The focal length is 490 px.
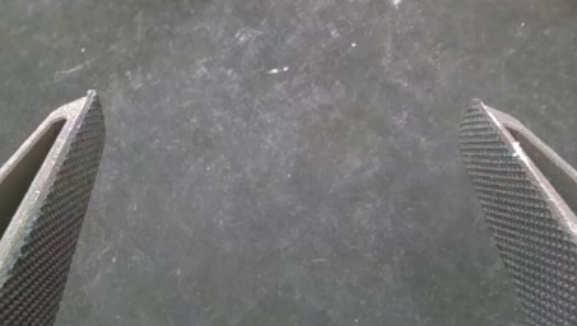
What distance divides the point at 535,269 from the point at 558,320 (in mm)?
11

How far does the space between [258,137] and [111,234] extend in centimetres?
8.9

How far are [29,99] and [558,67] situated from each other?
28.7 centimetres

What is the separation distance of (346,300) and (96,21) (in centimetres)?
22.8

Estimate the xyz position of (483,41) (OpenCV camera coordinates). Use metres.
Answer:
(0.092, -0.058, 0.240)

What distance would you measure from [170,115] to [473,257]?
0.531ft

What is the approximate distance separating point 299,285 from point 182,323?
55 millimetres

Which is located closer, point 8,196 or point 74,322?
point 8,196

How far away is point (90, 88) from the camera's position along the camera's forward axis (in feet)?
0.93

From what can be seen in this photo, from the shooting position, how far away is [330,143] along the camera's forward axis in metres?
0.24

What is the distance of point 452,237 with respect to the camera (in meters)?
0.21

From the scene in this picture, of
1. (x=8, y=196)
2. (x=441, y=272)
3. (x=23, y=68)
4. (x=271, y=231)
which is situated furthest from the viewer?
(x=23, y=68)

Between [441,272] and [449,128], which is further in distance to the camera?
[449,128]

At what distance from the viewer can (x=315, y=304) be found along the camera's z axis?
8.33 inches

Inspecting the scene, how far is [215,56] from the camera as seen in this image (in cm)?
27.1

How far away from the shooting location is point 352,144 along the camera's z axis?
0.769 ft

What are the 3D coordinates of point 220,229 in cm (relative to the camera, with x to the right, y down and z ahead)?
(-3.3, 3.1, 23.2)

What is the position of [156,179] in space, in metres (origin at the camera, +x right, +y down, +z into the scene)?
(-0.068, 0.009, 0.249)

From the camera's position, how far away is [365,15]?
0.851 feet

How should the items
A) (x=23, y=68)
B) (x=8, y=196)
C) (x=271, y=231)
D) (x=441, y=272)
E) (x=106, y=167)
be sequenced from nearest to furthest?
(x=8, y=196)
(x=441, y=272)
(x=271, y=231)
(x=106, y=167)
(x=23, y=68)

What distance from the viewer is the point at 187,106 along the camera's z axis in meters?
0.26

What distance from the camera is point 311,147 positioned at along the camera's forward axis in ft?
0.78

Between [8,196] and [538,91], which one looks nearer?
[8,196]
